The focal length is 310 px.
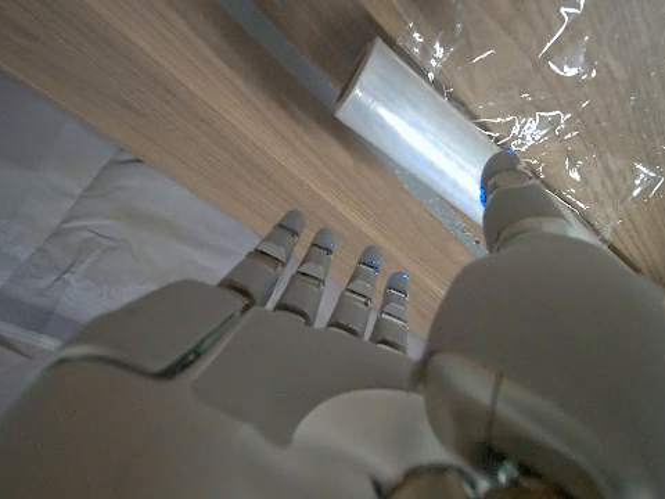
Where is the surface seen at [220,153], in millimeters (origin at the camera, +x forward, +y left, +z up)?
(322, 109, 88)

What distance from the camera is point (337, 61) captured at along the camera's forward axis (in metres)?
0.20

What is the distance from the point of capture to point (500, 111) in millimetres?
184

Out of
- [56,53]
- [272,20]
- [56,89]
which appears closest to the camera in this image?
[272,20]

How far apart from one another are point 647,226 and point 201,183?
43.3 cm

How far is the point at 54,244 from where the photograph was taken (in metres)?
0.33

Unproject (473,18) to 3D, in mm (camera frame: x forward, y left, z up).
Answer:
(152, -71, 106)

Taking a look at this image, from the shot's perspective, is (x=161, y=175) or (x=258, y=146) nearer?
(x=258, y=146)

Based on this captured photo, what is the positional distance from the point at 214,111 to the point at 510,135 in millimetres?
233

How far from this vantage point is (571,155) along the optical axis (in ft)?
0.63

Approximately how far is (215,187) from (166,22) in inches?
7.05

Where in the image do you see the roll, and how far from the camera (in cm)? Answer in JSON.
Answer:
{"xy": [416, 132], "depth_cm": 16.9}

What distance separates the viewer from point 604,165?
7.43 inches

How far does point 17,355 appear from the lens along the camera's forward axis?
29.2 centimetres

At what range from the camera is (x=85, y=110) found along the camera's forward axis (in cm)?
33.6

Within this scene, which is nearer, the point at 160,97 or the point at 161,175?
the point at 160,97

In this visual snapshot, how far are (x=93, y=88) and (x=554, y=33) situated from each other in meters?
0.36

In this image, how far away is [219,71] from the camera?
238mm
